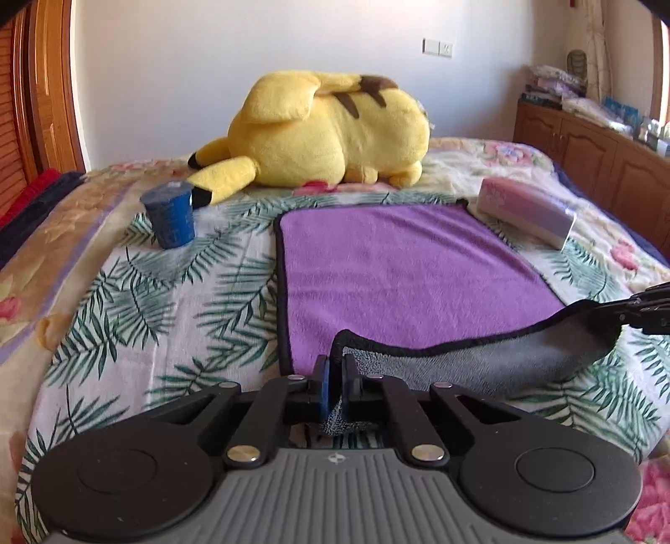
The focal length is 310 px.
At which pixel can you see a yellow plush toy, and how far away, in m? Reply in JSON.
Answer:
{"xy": [327, 130], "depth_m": 0.490}

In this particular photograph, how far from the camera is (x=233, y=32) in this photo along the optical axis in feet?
3.342

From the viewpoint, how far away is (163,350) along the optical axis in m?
0.213

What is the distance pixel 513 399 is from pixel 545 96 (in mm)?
1841

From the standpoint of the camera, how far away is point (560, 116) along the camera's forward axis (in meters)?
1.115

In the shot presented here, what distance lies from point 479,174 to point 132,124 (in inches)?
62.80

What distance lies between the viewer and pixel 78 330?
0.709ft

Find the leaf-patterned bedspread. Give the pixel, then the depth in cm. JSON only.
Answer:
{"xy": [168, 314], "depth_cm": 24.5}

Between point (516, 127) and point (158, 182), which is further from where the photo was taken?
point (516, 127)

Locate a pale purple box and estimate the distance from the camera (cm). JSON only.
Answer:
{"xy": [528, 209], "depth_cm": 38.2}

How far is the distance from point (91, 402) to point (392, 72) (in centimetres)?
167.8

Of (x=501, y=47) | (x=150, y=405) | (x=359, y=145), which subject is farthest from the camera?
(x=501, y=47)

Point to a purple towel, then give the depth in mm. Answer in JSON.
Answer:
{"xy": [398, 268], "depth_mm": 302}

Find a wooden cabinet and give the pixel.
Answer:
(595, 155)

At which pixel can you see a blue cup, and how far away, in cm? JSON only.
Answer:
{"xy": [170, 218], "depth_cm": 30.8}

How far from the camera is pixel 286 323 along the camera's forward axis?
0.764ft

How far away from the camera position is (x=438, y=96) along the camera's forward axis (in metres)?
1.373

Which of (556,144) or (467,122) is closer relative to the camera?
(556,144)

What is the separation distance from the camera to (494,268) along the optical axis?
1.014 feet

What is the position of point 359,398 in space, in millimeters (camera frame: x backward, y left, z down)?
(-98, -7, 36)

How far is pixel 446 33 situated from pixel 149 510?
186.3 cm

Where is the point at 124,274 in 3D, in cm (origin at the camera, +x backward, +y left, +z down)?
(-28.5, 23.5, -1.6)

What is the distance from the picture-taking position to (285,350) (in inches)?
8.34
